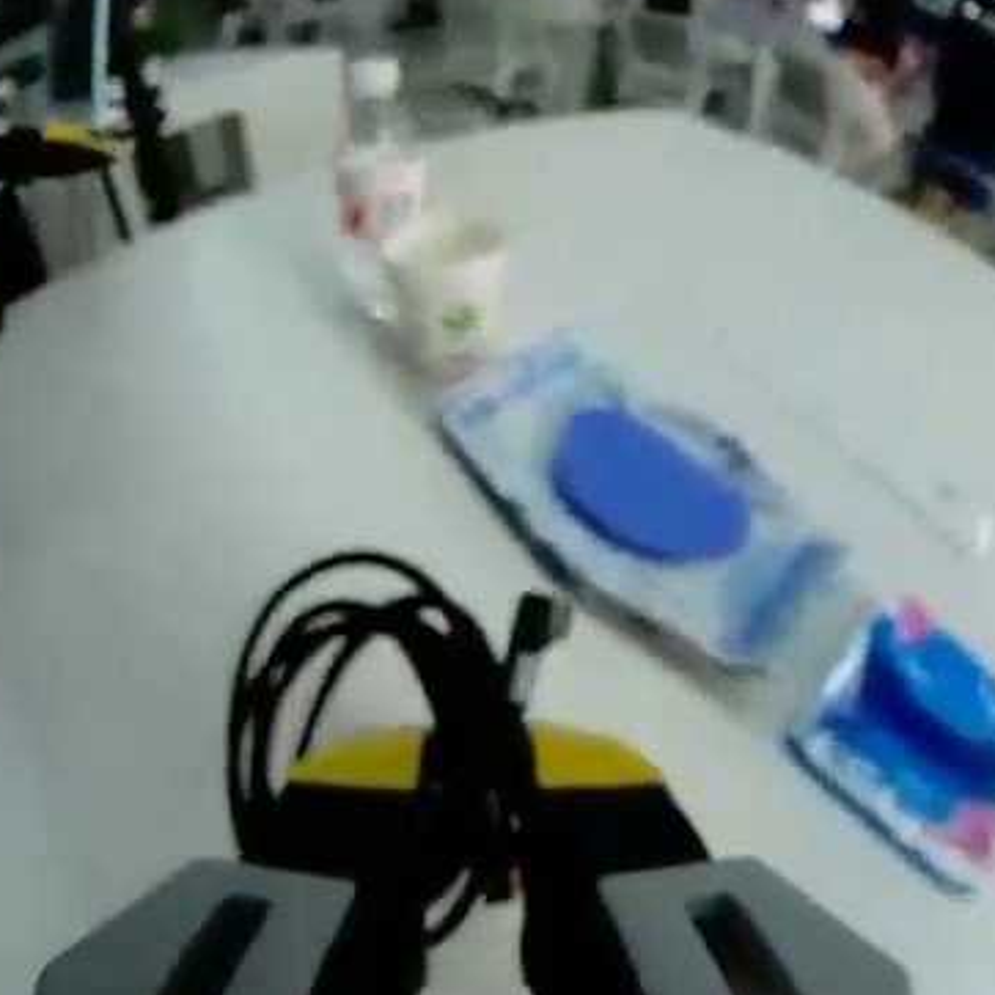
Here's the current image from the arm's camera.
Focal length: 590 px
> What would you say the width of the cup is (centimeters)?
5.9cm
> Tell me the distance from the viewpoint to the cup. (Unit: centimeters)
29.4cm
